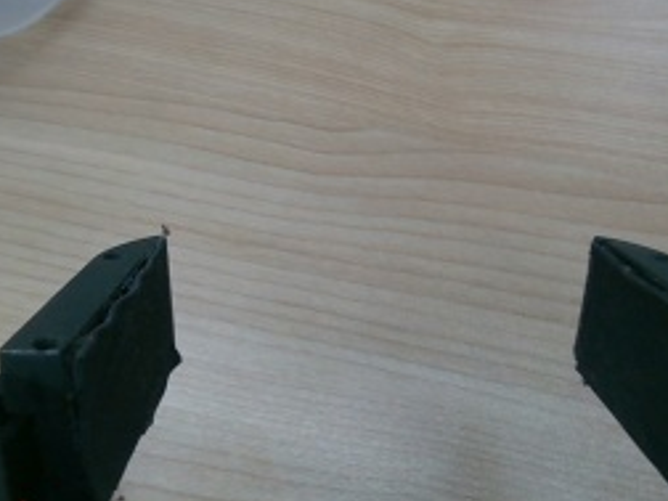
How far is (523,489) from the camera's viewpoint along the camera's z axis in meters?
0.137

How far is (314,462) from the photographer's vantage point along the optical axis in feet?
0.459

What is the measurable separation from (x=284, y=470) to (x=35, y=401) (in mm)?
85

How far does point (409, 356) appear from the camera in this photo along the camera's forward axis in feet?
0.502

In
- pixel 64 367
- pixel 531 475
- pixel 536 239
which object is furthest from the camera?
pixel 536 239

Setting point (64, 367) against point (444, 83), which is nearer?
point (64, 367)

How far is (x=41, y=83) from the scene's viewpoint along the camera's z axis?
8.03 inches

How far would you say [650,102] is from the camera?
19.9 centimetres

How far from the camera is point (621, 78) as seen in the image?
0.204 m

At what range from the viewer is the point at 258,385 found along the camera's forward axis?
0.149 metres

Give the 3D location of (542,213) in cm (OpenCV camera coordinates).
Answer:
(6.3, -1.1, 17.5)

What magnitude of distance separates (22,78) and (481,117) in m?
0.165

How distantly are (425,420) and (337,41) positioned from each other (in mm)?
141

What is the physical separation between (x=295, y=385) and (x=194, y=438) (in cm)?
2.8

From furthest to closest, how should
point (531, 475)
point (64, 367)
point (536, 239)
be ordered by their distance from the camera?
point (536, 239)
point (531, 475)
point (64, 367)

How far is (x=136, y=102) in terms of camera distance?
0.653ft

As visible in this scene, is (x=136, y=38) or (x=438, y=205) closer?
(x=438, y=205)

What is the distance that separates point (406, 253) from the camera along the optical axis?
0.169 meters

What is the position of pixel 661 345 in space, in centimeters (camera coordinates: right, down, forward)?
(4.4, 1.3, 7.9)

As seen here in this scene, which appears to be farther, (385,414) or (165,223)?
(165,223)

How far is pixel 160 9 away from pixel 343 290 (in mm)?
142

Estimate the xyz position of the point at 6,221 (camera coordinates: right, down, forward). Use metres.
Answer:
(-0.101, -0.009, 0.174)

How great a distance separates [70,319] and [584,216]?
0.497 ft
